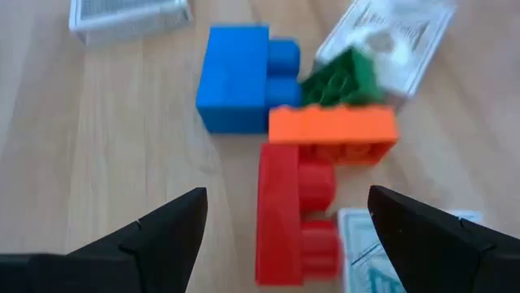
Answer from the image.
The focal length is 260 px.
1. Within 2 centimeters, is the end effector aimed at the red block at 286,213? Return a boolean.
true
